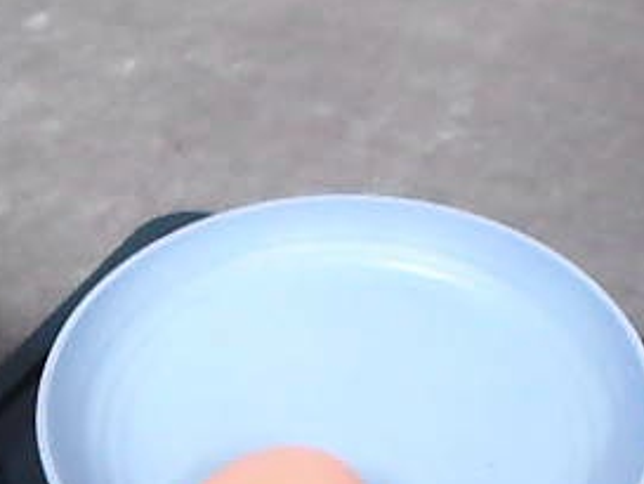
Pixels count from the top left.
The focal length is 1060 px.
> Tell me how far into the scene point <248, 64> sits, measured from the camera.
57.7 centimetres
> I want to know how far point <258, 317> is from the camera.
39.9 centimetres
> Identify whichever of point <572, 310> and point <482, 74> lies farther from the camera.
Point <482, 74>
> Given 70 centimetres, is point <593, 79> nearer the camera than that?
Yes
> Which is the more distant of point <180, 1> and point <468, 336>?
Point <180, 1>
